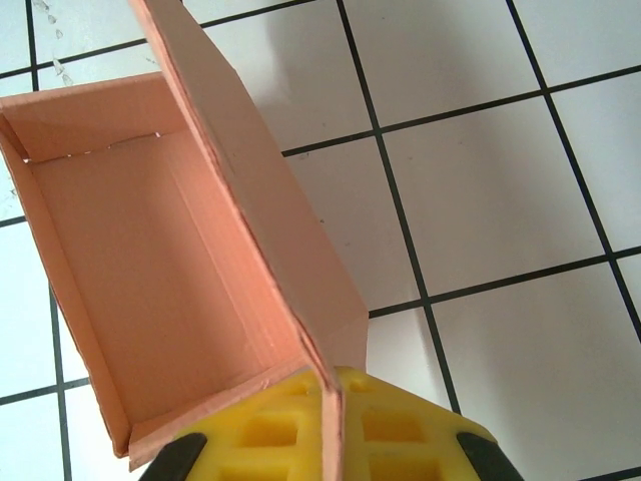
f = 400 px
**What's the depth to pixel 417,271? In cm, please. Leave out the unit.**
21.1

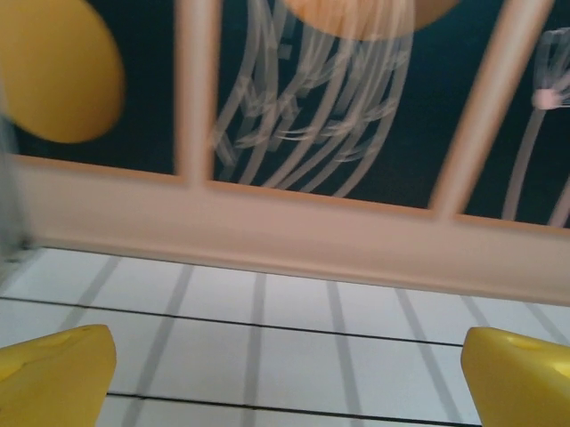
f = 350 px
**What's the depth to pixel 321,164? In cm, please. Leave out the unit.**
46.1

